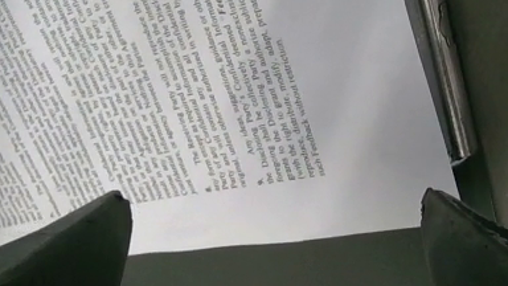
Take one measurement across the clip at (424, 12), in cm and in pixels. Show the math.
True size ~ 1.2 cm
Edge pixels: (409, 17), (446, 7)
Apparent size = sqrt((446 - 409)**2 + (17 - 7)**2) = 38 px
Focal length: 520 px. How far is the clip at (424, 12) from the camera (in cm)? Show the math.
Depth = focal length * true size / apparent size = 520 * 1.2 / 38 = 16.4 cm
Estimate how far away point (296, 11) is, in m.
0.176
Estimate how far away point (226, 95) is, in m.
0.198
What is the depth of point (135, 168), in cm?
22.5
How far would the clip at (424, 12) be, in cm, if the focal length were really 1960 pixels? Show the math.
Depth = focal length * true size / apparent size = 1960 * 1.2 / 38 = 61.9 cm
